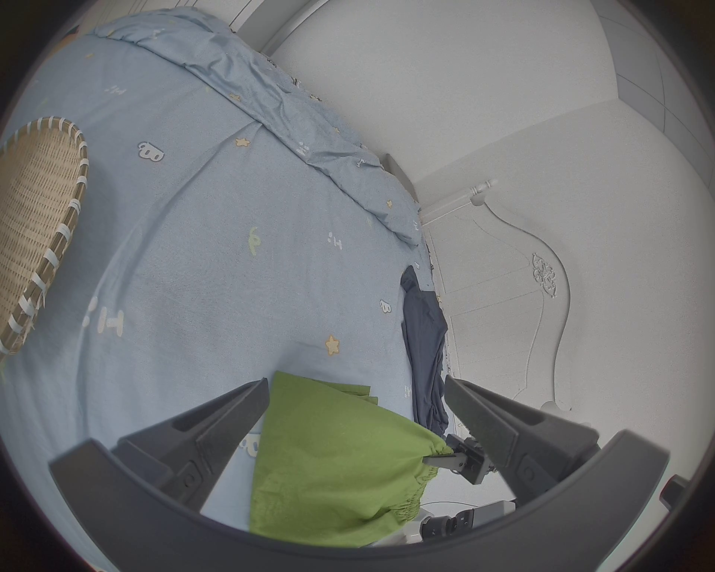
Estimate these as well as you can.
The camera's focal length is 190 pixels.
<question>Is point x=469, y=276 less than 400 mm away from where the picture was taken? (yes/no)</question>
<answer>No</answer>
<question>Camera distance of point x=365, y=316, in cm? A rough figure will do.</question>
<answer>Roughly 46 cm</answer>
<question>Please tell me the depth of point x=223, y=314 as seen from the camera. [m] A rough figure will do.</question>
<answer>Roughly 0.22 m</answer>
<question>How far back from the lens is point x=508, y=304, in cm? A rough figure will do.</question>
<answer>Roughly 76 cm</answer>
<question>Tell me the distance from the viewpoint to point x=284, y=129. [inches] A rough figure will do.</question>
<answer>Roughly 16 in</answer>
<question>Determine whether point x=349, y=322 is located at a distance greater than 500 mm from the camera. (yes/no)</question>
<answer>No</answer>
